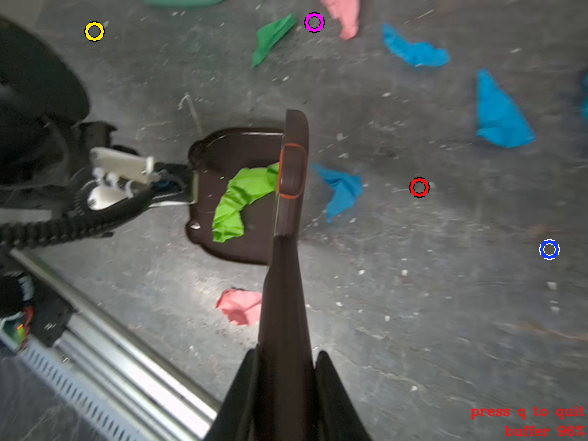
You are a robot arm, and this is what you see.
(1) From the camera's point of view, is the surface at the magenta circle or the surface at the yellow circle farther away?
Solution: the surface at the yellow circle
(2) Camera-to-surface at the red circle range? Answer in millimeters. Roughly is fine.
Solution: The depth is 309 millimeters.
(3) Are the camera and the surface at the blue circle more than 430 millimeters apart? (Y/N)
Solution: N.
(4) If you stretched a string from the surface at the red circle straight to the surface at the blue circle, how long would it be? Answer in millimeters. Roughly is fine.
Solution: About 148 millimeters apart.
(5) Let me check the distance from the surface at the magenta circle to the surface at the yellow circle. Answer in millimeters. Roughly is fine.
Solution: I get 374 millimeters.
